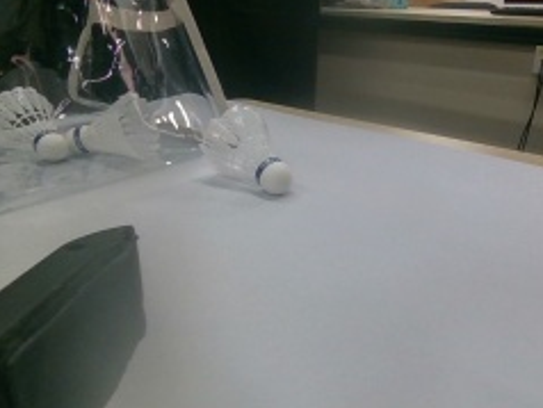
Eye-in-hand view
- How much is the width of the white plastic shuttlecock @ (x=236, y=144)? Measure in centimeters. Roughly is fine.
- About 5 cm
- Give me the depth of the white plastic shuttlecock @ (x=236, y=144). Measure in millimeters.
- About 392 mm
